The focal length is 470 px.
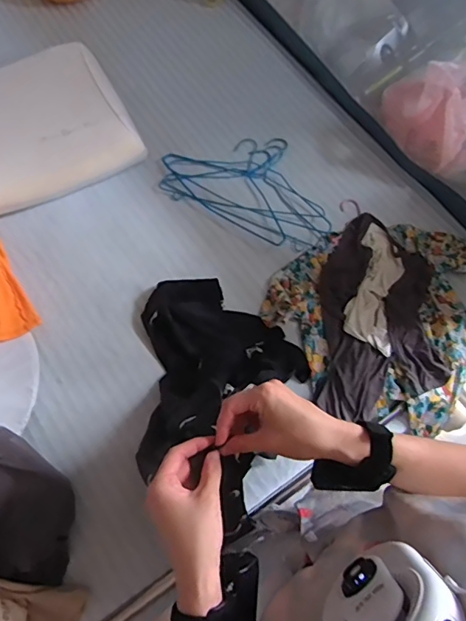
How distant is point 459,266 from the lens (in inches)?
39.73

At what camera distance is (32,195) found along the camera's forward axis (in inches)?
42.34

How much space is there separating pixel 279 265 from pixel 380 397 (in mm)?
346

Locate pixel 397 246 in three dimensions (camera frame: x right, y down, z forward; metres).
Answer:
(0.364, -0.142, 1.037)

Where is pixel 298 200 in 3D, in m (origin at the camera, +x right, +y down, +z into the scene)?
(0.152, -0.256, 1.090)

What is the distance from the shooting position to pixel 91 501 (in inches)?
32.97

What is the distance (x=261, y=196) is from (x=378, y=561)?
887 millimetres

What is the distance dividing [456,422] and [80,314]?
0.81 meters

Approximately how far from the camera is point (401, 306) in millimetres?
952

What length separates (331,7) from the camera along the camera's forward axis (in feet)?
4.18

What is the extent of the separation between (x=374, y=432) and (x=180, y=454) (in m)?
0.19

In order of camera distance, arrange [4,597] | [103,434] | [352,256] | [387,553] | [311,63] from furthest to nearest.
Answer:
[311,63] → [352,256] → [103,434] → [4,597] → [387,553]

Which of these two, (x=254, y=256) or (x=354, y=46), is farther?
(x=354, y=46)

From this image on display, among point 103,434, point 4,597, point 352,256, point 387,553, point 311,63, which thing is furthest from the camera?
point 311,63

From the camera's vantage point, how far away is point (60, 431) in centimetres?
88.9

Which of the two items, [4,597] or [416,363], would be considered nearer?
[4,597]

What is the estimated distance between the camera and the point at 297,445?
17.52 inches

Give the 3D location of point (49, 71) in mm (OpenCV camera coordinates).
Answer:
(-435, -567, 1108)

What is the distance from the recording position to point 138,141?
3.616 ft

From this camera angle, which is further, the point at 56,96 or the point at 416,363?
the point at 56,96

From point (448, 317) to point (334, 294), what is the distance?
0.788 ft

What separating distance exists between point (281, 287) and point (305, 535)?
555 millimetres

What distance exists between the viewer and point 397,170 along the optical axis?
3.772 feet
